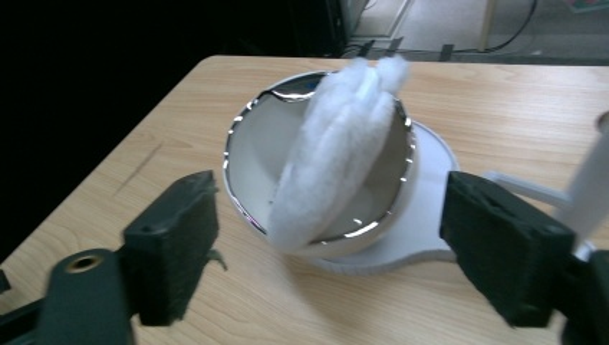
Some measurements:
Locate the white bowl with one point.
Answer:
(259, 153)
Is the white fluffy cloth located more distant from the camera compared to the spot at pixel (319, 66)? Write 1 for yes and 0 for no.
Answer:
0
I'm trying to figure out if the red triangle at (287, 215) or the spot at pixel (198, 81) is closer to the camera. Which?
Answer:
No red triangle in view.
